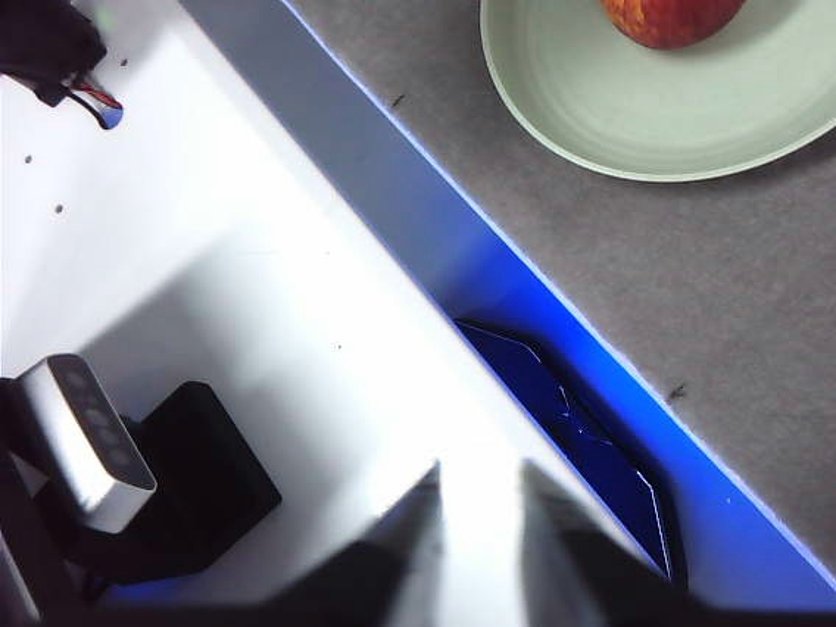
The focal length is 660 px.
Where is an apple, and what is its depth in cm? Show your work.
Pixel: (655, 22)
Edge pixels: (614, 24), (726, 24)
Size in the image = 726 - 614 = 112 px
Actual size ≈ 5.0 cm
Distance = focal length × actual size / size in the image = 660 × 5.0 / 112 = 29.5 cm
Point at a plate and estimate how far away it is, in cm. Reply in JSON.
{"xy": [721, 106], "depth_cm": 31.5}
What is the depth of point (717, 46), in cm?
32.2
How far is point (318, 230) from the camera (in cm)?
37.2
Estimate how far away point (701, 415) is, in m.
0.30
